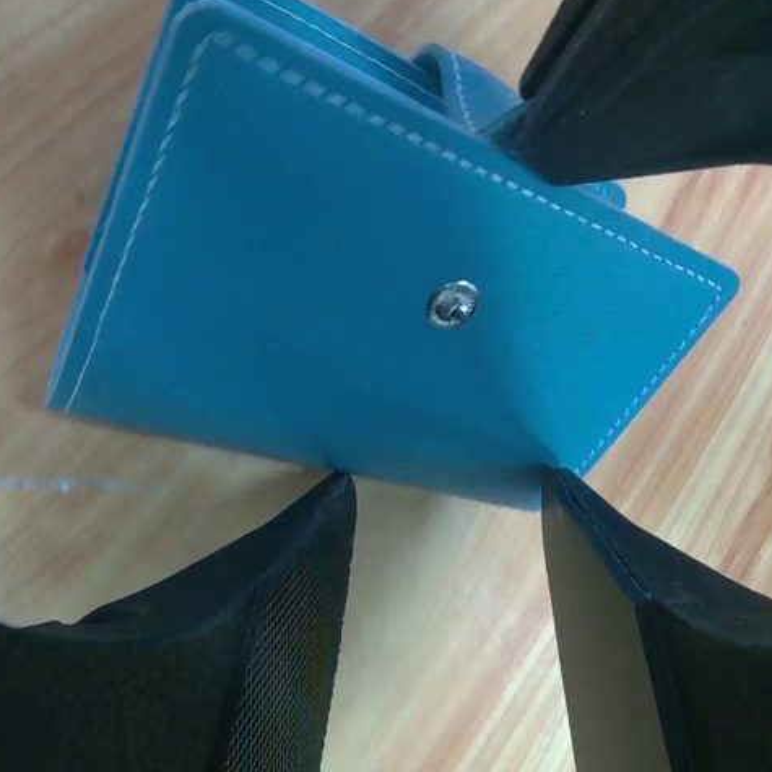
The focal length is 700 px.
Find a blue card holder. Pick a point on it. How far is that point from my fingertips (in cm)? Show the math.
Where the fingertips would meet: pixel (444, 476), depth ≈ 14.9 cm
Blue card holder: pixel (317, 207), depth ≈ 9.7 cm
Forward = object depth - fingertip depth = 9.7 - 14.9 = -5.2 cm
Right of the fingertips ≈ -1.7 cm
Down from the fingertips ≈ -4.4 cm
Distance = √(forward² + right² + down²) = √((-5.2)² + (-1.7)² + (-4.4)²) = 7.0 cm
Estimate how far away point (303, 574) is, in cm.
10.1
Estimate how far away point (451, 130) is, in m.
0.095
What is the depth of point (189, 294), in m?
0.101
